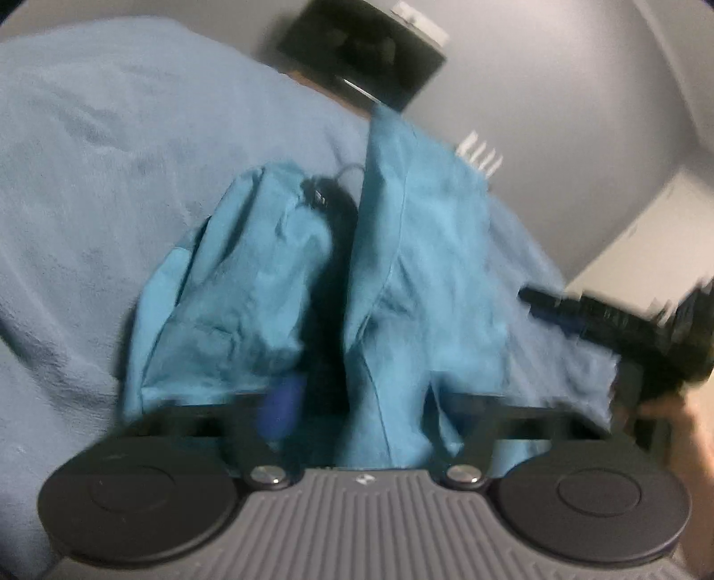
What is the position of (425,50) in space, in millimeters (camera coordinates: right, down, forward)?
(365, -1294, 1343)

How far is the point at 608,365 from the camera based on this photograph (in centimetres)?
58.1

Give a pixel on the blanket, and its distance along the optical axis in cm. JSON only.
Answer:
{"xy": [111, 156], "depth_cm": 21.5}

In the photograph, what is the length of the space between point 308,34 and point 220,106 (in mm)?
1354

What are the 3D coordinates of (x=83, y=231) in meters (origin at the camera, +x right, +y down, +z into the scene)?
(-0.184, -0.044, 0.163)

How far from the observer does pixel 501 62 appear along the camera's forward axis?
4.762ft

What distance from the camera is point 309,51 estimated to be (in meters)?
1.34

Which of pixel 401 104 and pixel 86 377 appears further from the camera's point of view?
pixel 401 104

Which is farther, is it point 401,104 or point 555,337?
point 401,104

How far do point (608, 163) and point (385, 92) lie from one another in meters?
1.82

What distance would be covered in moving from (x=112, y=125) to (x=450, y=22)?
6.261ft

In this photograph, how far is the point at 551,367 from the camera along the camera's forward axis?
553mm

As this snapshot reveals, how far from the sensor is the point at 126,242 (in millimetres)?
186

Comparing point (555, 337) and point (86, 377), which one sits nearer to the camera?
point (86, 377)

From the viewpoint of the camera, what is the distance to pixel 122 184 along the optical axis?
8.25 inches

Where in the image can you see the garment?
(409, 249)

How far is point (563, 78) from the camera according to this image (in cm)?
145.1

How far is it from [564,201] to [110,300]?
2.70m

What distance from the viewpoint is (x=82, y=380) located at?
0.403 ft
